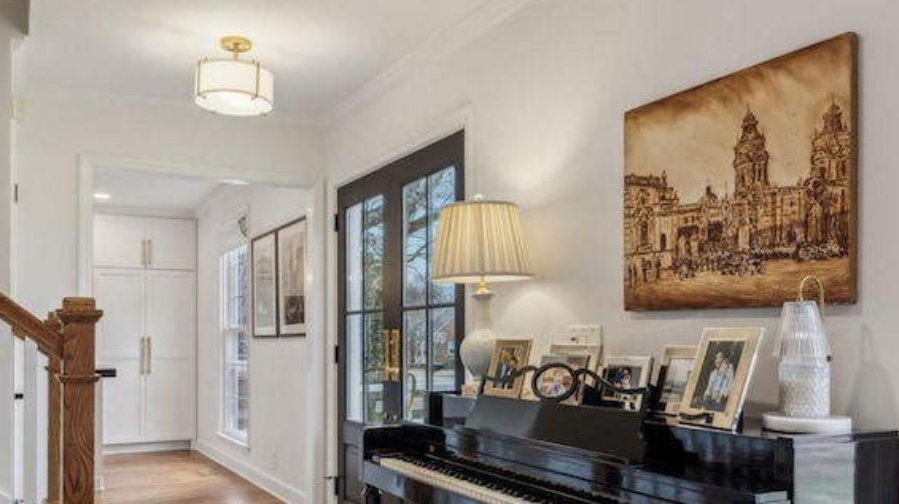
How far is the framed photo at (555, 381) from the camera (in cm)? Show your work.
Edge pixels: (530, 382), (574, 381)
True size ≈ 13.0 cm
Size in the image = √((574 − 530)² + (382 − 381)²) = 44 px
Focal length ≈ 790 px
Distance from the camera = focal length × true size / size in the image = 790 × 13.0 / 44 = 233.4 cm
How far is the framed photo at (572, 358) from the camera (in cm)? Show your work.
Edge pixels: (549, 354), (601, 358)
True size ≈ 16.1 cm
Size in the image = √((601 − 549)² + (358 − 354)²) = 52 px
Distance from the camera = focal length × true size / size in the image = 790 × 16.1 / 52 = 244.6 cm
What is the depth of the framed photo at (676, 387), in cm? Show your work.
Edge pixels: (682, 345), (661, 419)
True size ≈ 20.2 cm
Size in the image = √((682 − 661)² + (419 − 345)²) = 77 px
Distance from the camera = focal length × true size / size in the image = 790 × 20.2 / 77 = 207.2 cm
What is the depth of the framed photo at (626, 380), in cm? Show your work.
Edge pixels: (626, 355), (626, 410)
True size ≈ 15.1 cm
Size in the image = 410 − 355 = 55 px
Distance from the camera = focal length × true size / size in the image = 790 × 15.1 / 55 = 216.9 cm
